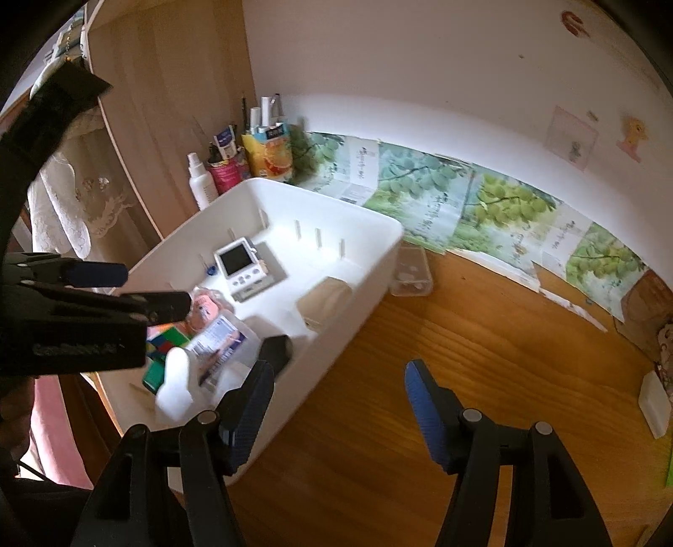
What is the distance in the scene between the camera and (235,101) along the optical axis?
35.3 cm

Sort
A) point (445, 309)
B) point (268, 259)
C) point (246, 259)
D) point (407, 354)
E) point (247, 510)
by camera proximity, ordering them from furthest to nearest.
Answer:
point (268, 259) → point (246, 259) → point (445, 309) → point (407, 354) → point (247, 510)

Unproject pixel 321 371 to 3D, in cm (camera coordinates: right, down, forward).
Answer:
(-1.7, 6.6, 22.5)

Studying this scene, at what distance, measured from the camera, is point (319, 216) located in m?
0.304

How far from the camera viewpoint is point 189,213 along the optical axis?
401 millimetres

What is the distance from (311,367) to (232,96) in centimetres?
48.6

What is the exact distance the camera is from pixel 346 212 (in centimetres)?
27.5

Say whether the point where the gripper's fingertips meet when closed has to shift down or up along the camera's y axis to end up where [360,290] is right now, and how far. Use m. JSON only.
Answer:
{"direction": "up", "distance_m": 0.042}

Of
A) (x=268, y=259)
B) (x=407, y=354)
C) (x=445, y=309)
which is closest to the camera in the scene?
(x=407, y=354)

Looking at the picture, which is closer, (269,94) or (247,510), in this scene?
(247,510)

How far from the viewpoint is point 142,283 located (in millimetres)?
251

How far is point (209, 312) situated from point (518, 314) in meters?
0.377

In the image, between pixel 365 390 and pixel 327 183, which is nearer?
pixel 365 390

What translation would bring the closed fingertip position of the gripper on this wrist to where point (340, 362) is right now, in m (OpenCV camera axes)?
(-0.001, 0.028, 0.123)

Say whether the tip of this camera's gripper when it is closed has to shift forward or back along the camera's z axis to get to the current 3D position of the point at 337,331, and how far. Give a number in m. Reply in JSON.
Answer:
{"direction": "forward", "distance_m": 0.076}

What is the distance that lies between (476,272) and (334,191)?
0.920ft

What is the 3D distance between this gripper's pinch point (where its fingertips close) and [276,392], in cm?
5.8

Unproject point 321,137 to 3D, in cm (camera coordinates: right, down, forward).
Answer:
(-3.5, -28.8, 40.6)

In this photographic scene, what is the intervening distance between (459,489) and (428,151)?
0.405 metres

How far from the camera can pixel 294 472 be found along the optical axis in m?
0.189

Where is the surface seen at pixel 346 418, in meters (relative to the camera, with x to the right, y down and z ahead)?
(0.005, 0.111, 0.218)

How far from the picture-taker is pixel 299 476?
0.187 metres

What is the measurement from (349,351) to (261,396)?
167 millimetres

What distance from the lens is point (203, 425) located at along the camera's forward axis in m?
0.068

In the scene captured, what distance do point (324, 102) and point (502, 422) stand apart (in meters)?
0.513

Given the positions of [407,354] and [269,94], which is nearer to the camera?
[407,354]

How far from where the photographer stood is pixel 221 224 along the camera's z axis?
1.056 ft
